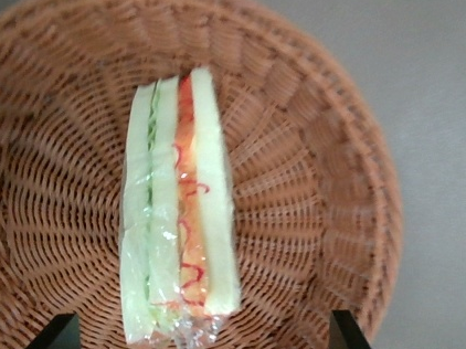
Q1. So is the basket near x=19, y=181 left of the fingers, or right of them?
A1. Left.

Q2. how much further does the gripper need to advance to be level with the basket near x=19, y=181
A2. Looks like 12.3 cm.

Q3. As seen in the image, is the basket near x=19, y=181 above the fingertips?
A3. Yes.

